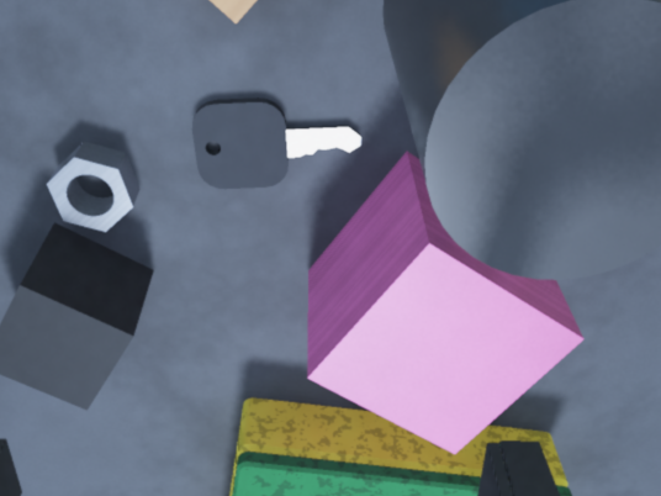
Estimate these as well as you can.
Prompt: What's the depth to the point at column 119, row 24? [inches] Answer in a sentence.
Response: Measured from the camera, the point at column 119, row 24 is 7.3 inches away.

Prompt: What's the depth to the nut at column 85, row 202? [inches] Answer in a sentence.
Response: Measured from the camera, the nut at column 85, row 202 is 8.1 inches away.

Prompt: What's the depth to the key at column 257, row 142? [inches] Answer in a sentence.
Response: Measured from the camera, the key at column 257, row 142 is 7.8 inches away.

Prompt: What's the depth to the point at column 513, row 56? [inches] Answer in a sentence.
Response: Measured from the camera, the point at column 513, row 56 is 4.3 inches away.

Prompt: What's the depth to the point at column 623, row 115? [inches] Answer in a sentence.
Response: Measured from the camera, the point at column 623, row 115 is 4.5 inches away.

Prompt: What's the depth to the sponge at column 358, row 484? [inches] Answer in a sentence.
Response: Measured from the camera, the sponge at column 358, row 484 is 9.0 inches away.

